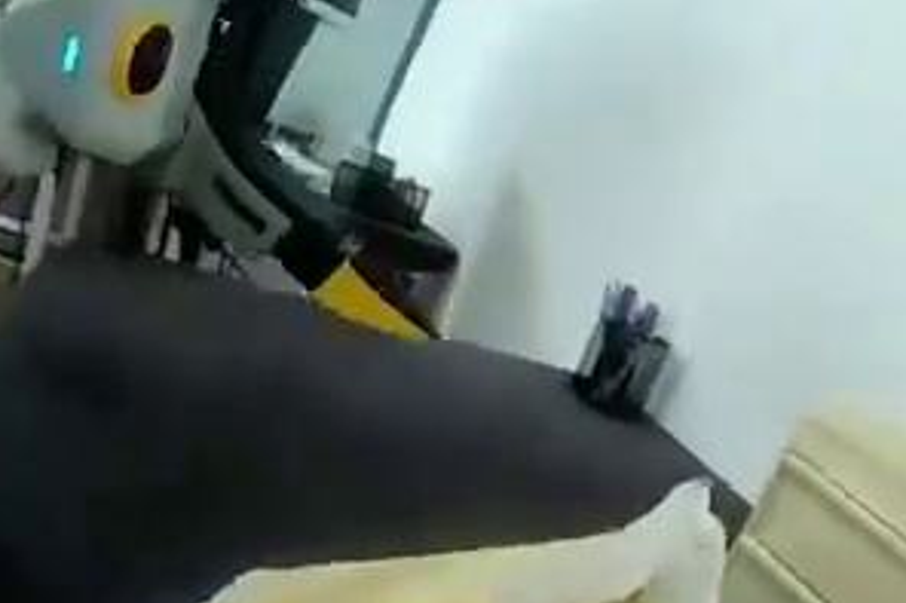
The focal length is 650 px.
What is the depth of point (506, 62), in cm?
153.8
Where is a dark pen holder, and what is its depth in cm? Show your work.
Position in the image: (619, 347)
Opposite edges: (585, 354), (655, 385)
Span in pixels = √((655 - 585)² + (385 - 354)²) = 77 px
Real span ≈ 9.2 cm
Distance from the camera = focal length · real span / span in pixels = 650 · 9.2 / 77 = 77.7 cm
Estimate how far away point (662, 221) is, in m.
0.869
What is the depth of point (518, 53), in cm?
148.0
